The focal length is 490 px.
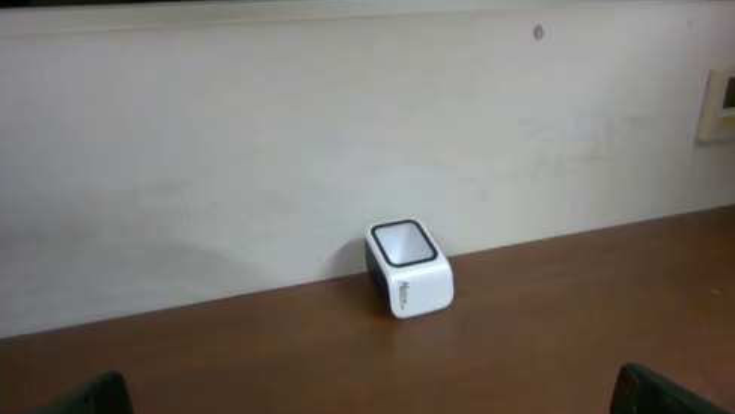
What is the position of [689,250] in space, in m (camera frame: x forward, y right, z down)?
(0.763, 0.512, 0.070)

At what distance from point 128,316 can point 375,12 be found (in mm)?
517

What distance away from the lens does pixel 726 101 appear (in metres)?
0.841

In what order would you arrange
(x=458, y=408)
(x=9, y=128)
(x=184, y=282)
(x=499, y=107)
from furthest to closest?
(x=499, y=107) > (x=184, y=282) > (x=9, y=128) > (x=458, y=408)

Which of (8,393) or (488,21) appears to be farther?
(488,21)

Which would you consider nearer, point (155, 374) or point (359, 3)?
point (155, 374)

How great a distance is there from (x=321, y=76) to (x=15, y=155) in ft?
1.219

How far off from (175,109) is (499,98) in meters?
0.445

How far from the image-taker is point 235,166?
0.643 meters

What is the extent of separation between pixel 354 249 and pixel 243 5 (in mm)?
360

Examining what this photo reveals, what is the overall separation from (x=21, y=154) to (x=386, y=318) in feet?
1.561

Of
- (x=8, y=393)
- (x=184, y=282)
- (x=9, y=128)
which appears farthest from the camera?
(x=184, y=282)

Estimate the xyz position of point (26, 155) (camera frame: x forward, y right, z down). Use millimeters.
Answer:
(572, -397, -60)

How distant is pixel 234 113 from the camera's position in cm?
62.2

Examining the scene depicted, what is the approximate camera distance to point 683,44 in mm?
780

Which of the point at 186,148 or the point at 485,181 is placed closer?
the point at 186,148

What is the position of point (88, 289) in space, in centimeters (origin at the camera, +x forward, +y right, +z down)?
(64.2, -36.7, 10.9)

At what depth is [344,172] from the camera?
2.259 feet

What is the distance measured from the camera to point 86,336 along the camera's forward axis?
0.617m

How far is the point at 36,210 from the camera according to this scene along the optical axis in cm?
59.3

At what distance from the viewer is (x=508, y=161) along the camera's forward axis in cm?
76.0

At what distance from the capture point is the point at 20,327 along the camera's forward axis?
63.3 cm
